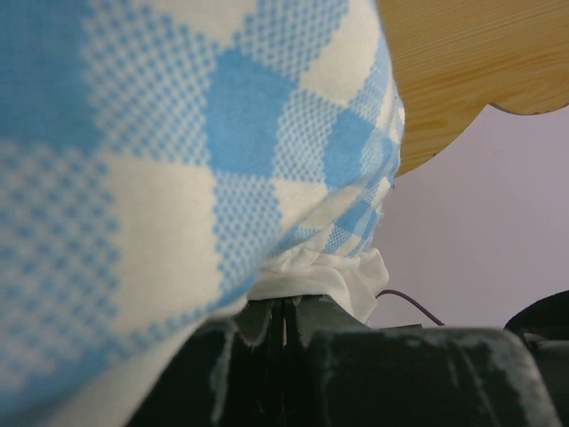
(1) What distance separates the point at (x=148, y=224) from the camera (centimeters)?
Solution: Around 4.8 centimetres
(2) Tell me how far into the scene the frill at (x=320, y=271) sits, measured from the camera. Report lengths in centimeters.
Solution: Around 10.8 centimetres
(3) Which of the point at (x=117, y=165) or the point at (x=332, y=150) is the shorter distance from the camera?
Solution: The point at (x=117, y=165)
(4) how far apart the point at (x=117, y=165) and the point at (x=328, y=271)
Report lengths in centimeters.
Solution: Around 7.7 centimetres
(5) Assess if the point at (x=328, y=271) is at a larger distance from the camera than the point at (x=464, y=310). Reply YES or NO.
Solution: NO
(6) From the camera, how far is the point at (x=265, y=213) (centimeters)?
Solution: Around 6.2 centimetres
